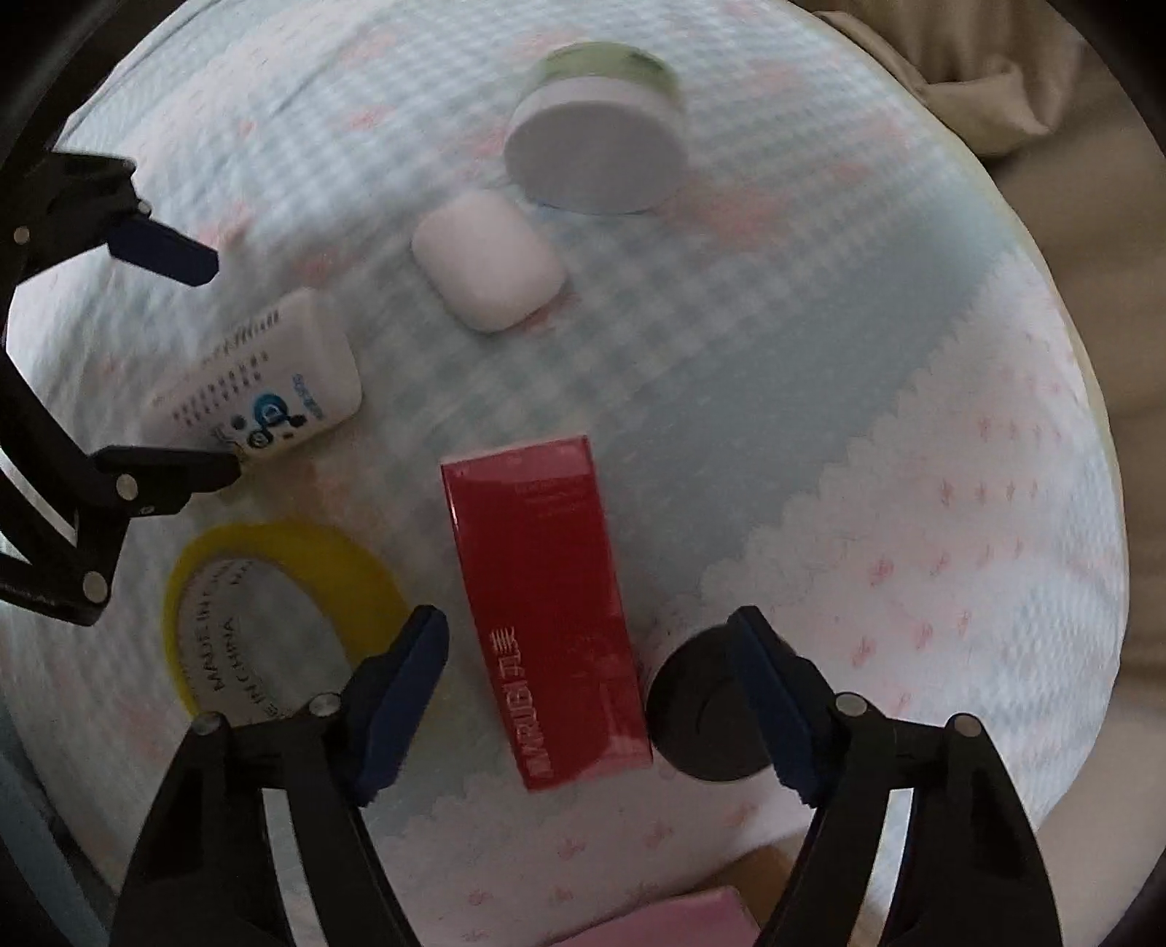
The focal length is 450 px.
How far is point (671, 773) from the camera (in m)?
0.150
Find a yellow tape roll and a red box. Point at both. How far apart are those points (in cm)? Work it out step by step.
Yellow tape roll: at (276, 582), depth ≈ 13.7 cm
Red box: at (546, 618), depth ≈ 11.0 cm
Gap in the image plane ≈ 10.6 cm
Depth gap = 13.7 - 11.0 = 2.7 cm
Distance = √(gap in the image plane² + depth gap²) = √(10.6² + 2.7²) = 10.9 cm
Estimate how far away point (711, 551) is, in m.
0.155
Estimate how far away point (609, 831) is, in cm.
14.6
